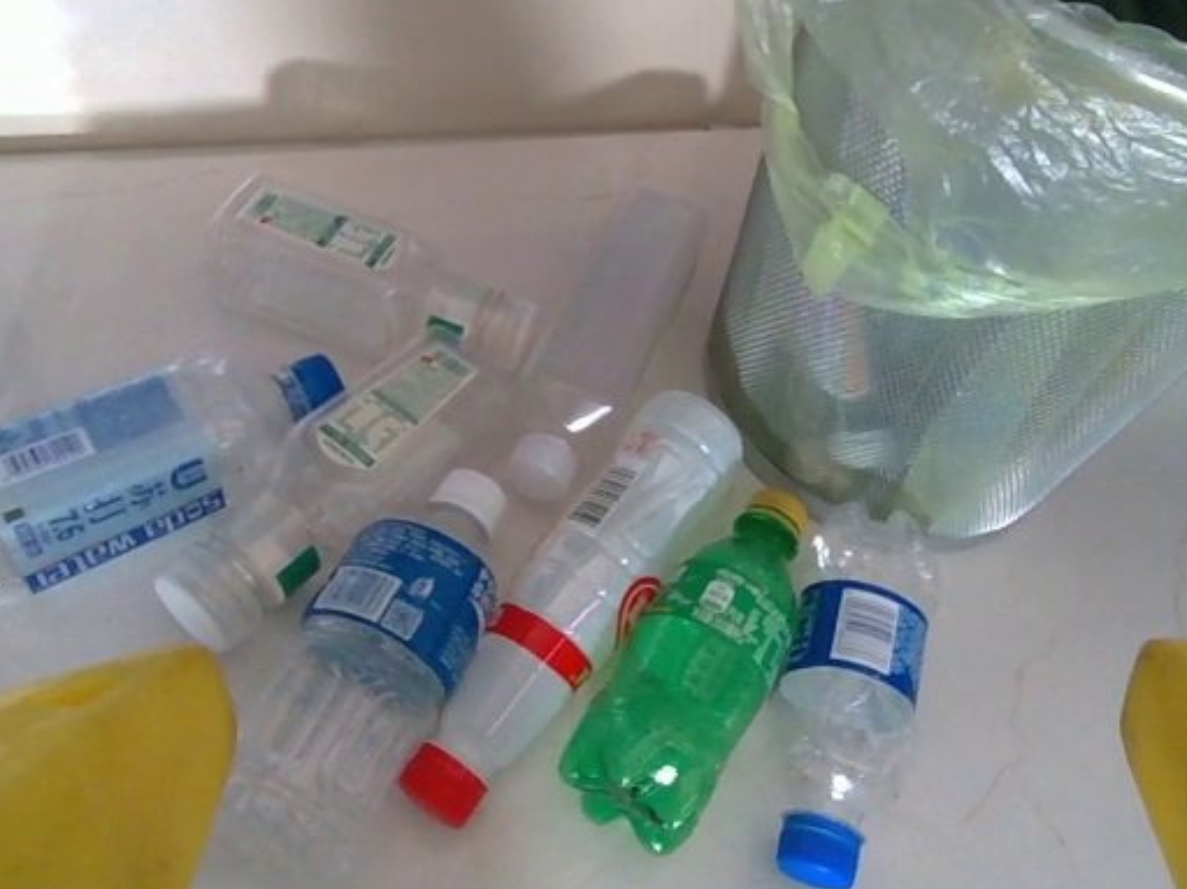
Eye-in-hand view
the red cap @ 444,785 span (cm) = 3
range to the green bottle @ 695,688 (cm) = 35
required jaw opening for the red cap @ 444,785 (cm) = 2
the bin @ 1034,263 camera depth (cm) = 31
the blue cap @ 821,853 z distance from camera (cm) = 33
